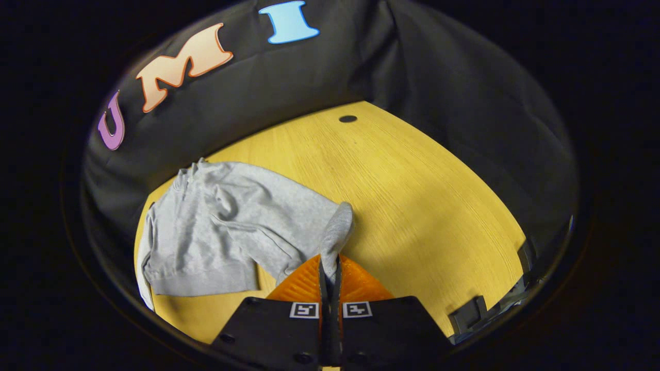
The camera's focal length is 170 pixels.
1. Depth of the grey sweatshirt at x=227, y=231 from the viewer, in cm? If something is missing from the image, reply "unknown".
25.0 cm
2. Depth to the spot at pixel x=423, y=202, please. Give it in cm.
24.0 cm
3. What's the distance from my viewpoint to the spot at pixel x=391, y=132, in cm?
38.3 cm
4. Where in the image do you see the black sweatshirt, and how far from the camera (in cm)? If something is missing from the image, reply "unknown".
unknown
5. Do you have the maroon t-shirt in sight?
no
